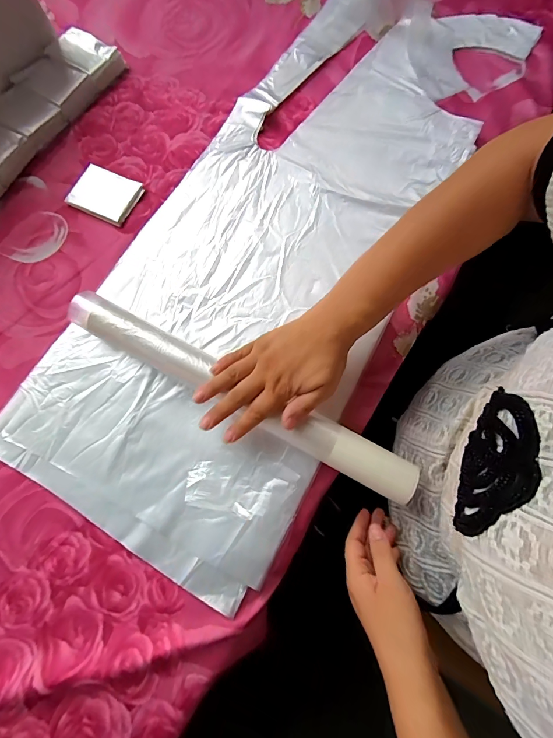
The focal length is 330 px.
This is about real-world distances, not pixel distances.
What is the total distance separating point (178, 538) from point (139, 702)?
13.2cm

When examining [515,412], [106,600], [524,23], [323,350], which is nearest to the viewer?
[515,412]

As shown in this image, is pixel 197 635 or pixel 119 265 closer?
pixel 197 635

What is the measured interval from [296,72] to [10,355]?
52.5cm

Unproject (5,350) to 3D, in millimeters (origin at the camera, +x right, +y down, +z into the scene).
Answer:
(-310, -23, 373)

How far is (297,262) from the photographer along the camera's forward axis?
1.287 feet

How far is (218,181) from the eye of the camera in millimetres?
409

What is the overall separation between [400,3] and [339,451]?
62.3 centimetres

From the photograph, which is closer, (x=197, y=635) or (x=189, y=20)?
(x=197, y=635)

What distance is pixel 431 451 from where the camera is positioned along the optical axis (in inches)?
13.58

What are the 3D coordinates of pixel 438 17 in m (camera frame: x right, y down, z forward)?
(0.241, -0.526, 0.452)

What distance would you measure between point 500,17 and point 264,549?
2.514ft

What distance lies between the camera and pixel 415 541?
363mm

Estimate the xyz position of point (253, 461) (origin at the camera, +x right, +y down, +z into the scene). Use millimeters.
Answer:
(-25, 90, 346)

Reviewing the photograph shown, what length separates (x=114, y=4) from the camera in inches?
18.15

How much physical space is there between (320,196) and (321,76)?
199 millimetres

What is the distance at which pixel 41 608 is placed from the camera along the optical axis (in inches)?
12.92

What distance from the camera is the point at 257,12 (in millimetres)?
463

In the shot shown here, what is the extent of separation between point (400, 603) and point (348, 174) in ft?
1.503

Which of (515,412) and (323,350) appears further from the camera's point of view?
(323,350)

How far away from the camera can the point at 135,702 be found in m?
0.319

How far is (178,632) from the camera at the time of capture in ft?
1.068

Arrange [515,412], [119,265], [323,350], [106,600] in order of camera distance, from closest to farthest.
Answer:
[515,412] → [323,350] → [106,600] → [119,265]
